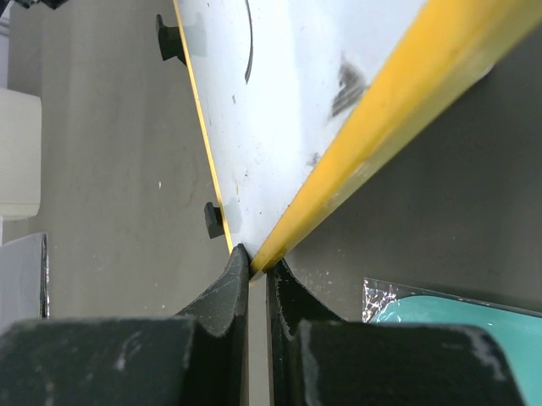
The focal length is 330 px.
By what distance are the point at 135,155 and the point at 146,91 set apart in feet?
0.202

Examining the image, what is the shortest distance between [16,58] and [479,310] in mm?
818

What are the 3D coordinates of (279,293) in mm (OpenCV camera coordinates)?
(2, 24, 93)

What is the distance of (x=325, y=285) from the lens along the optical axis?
0.186 metres

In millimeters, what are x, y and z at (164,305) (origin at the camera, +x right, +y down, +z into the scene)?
(-92, 87, 286)

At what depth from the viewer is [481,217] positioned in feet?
0.453

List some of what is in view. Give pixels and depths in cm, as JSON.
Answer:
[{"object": "thin curved stroke", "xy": [251, 47], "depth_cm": 10.8}]

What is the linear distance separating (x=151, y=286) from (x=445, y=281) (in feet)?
0.804

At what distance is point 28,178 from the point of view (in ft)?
1.658

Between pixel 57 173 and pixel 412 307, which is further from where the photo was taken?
pixel 57 173

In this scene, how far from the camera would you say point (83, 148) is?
409mm

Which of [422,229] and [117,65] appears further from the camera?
[117,65]

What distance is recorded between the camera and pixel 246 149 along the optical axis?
123 millimetres

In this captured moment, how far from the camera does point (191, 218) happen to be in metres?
0.264

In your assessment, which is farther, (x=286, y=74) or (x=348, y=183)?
(x=286, y=74)

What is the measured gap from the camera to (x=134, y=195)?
0.324m

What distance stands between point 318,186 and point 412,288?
0.381 ft

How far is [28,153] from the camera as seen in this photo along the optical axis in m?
0.509
